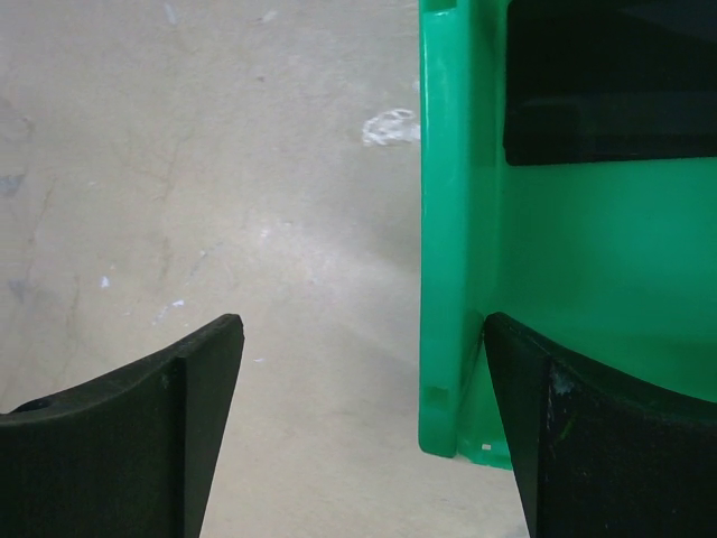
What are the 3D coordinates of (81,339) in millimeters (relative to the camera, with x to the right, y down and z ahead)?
(-183, 41, 279)

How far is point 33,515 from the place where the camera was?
0.200ft

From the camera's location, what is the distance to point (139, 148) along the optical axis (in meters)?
0.220

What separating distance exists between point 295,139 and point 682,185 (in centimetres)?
14.3

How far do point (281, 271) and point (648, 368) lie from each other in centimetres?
15.4

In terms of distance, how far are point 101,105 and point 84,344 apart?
0.151 meters

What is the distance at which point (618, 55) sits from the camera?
0.436 ft

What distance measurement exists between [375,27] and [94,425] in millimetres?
158

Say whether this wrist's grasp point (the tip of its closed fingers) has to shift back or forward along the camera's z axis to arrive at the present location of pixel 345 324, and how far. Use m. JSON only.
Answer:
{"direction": "forward", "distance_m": 0.056}

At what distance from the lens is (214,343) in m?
0.122

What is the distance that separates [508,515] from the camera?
8.01 inches

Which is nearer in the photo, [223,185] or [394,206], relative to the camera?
[394,206]

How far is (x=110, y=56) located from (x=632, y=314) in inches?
10.00

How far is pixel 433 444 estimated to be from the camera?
13.5 centimetres

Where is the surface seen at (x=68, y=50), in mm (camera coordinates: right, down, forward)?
(-150, -113, 219)

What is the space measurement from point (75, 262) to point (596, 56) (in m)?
0.283

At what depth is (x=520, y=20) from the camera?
13.9cm

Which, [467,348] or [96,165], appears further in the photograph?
[96,165]

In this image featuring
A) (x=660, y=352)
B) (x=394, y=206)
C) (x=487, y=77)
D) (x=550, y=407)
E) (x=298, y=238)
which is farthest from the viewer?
(x=298, y=238)

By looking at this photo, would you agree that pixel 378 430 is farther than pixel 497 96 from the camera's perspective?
Yes

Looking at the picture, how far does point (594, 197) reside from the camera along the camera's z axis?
0.481 ft

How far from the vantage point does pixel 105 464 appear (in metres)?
0.072

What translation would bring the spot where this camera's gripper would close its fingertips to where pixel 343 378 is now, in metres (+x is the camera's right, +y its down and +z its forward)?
(-0.010, 0.034, 0.065)

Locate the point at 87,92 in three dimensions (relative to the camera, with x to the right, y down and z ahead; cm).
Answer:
(-14.2, -9.3, 22.2)

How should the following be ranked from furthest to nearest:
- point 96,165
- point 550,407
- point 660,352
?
1. point 96,165
2. point 660,352
3. point 550,407

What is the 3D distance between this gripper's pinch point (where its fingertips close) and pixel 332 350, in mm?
68

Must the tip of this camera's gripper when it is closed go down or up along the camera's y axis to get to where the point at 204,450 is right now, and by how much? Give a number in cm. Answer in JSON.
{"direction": "down", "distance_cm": 3.0}
